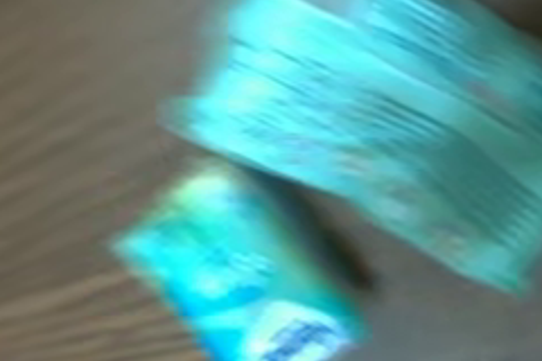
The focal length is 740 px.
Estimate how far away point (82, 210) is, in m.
0.279
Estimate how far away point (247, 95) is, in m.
0.224
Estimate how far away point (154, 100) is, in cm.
25.9
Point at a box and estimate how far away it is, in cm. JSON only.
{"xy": [240, 280], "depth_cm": 23.2}
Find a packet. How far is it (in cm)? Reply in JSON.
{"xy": [421, 89], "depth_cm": 20.6}
